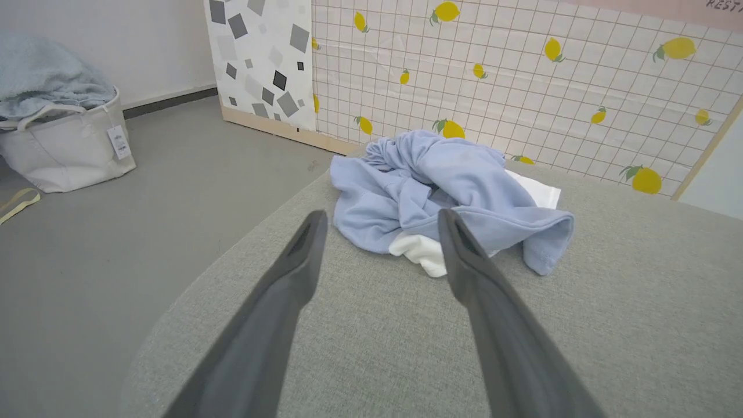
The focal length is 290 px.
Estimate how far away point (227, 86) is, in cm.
121.2
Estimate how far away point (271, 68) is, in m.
1.082
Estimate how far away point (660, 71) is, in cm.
64.7
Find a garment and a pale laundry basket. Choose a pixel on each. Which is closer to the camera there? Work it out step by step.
Garment: at (441, 191), depth ~ 26.9 cm
Pale laundry basket: at (64, 146), depth ~ 78.9 cm
Comparison: 26.9 < 78.9
Answer: garment
